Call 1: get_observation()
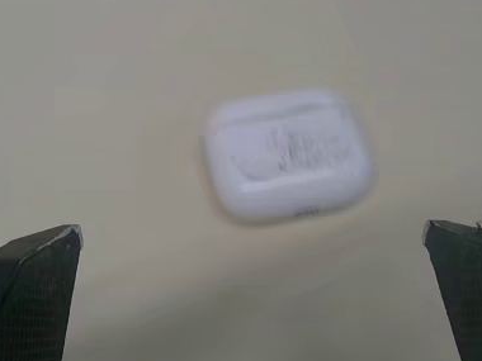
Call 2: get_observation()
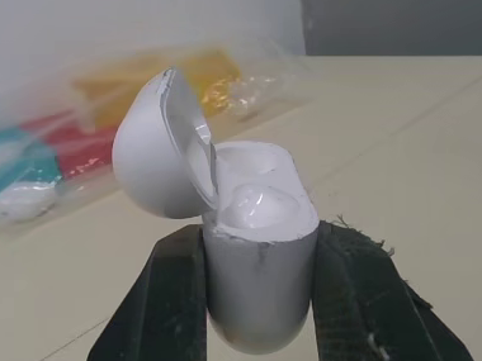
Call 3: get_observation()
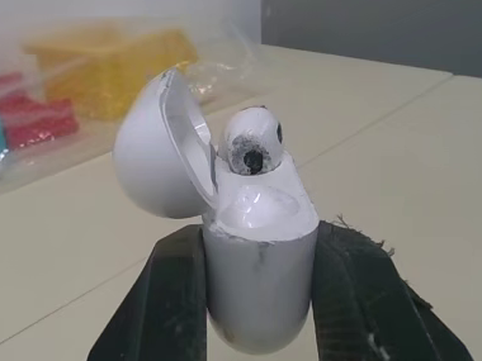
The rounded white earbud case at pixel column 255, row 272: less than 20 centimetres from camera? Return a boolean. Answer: True
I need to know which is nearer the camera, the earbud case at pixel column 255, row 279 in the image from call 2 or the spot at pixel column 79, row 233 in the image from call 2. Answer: earbud case at pixel column 255, row 279 in the image from call 2
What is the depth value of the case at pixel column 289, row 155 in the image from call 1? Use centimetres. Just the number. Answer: 16.5
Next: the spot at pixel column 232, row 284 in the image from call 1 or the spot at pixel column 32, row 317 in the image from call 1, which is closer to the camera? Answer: spot at pixel column 32, row 317 in the image from call 1
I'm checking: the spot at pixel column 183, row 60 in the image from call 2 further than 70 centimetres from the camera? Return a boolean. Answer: False
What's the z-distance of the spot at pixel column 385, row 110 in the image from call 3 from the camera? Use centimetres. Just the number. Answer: 52.3
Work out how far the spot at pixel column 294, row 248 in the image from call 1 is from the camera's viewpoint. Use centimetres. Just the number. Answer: 15.5
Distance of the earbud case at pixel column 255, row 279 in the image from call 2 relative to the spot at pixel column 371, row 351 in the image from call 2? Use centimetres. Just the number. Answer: 2.4
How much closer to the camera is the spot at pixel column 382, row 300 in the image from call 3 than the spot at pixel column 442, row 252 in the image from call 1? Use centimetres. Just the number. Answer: 2.9
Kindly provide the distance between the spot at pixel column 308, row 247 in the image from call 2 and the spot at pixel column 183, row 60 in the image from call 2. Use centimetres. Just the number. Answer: 49.4
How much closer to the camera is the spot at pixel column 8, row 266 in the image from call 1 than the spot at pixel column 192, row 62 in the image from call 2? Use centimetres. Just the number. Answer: 47.2
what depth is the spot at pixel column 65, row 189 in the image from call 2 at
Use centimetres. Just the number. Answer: 42.5
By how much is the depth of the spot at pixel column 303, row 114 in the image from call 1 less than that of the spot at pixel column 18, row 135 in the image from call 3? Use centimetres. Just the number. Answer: 24.3
